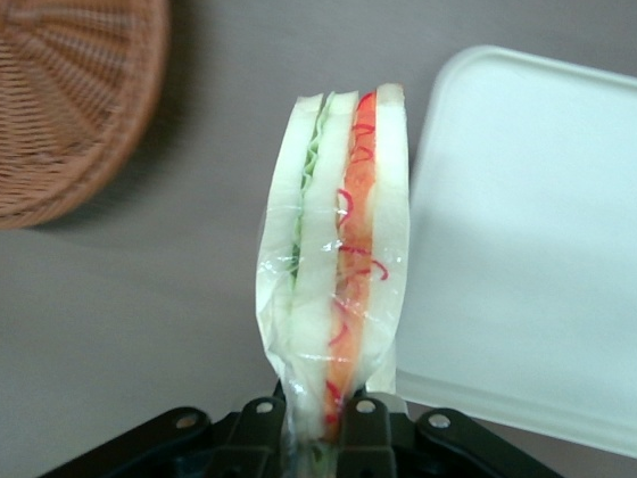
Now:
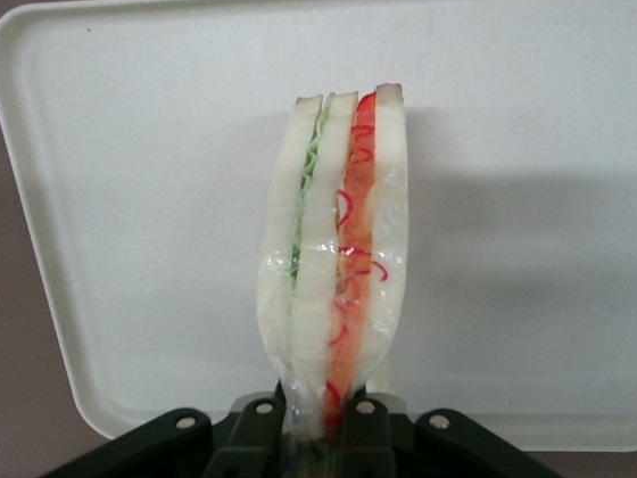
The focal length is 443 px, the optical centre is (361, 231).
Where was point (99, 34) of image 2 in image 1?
[526, 79]
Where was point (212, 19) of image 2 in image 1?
[620, 96]
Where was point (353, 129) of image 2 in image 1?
moved
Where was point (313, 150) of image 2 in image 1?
moved
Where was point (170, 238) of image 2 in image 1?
[504, 244]
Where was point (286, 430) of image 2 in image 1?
on the gripper
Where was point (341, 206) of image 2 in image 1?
moved
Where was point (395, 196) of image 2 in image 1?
moved
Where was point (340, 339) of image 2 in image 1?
moved
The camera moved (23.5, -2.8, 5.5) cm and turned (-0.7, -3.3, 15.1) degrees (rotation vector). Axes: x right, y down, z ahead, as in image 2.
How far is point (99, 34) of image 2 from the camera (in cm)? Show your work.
Same point in image 1: (526, 79)
Lens distortion: small
Without the rotation = (526, 79) rotated by (0.7, 3.3, -15.1) degrees = (509, 28)
Shift in x = 509 - 99 = 410 px
Pixels from centre = 509 - 361 = 148 px
Depth = (focal length * move right - pixels from centre * move ahead) / shift = (443 * 23.5 - 148 * 5.5) / 410 = (10410.5 - 814) / 410 = 9596.5 / 410 = 23.4 cm
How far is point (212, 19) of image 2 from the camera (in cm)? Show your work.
Same point in image 1: (620, 96)
Lens distortion: small
Without the rotation = (620, 96) rotated by (0.7, 3.3, -15.1) degrees = (609, 17)
Shift in x = 609 - 212 = 397 px
Pixels from centre = 609 - 361 = 248 px
Depth = (focal length * move right - pixels from centre * move ahead) / shift = (443 * 23.5 - 248 * 5.5) / 397 = (10410.5 - 1364) / 397 = 9046.5 / 397 = 22.8 cm
